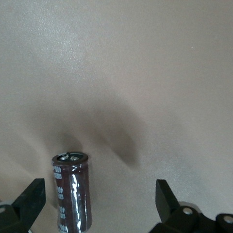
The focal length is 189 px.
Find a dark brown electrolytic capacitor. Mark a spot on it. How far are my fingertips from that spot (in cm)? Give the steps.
Where the fingertips would meet: at (100, 189), depth ~ 16.4 cm
Dark brown electrolytic capacitor: at (72, 192), depth ~ 14.4 cm
Ahead = object depth - fingertip depth = 14.4 - 16.4 = -2.0 cm
Right of the fingertips ~ -2.0 cm
Down from the fingertips ~ -0.6 cm
Straight-line distance = sqrt(ahead**2 + right**2 + down**2) = sqrt((-2.0)**2 + (-2.0)**2 + (-0.6)**2) = 2.9 cm
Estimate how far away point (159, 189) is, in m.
0.137
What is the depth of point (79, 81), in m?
0.159
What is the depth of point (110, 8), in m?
0.153
